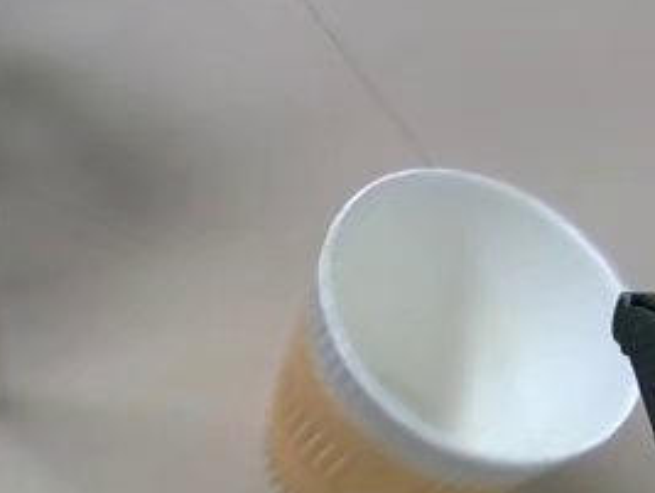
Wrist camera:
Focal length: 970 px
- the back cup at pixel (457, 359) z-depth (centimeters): 27
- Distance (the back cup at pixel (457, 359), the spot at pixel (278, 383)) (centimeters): 5
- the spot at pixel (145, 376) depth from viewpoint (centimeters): 28
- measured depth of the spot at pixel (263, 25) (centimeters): 38
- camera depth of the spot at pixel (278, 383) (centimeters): 26
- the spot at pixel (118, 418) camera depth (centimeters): 27
